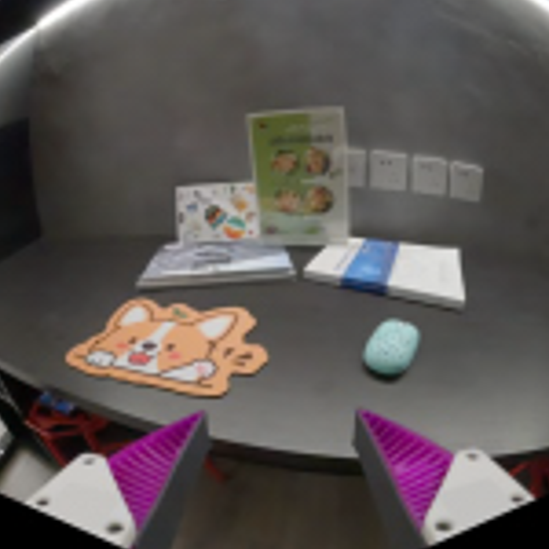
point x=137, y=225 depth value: 897 millimetres
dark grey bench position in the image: x=269, y=378
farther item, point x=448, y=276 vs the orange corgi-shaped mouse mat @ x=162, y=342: point x=448, y=276
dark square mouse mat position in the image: no dark square mouse mat in this image
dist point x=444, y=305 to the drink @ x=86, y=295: no drink in view
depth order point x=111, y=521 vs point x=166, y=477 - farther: point x=166, y=477
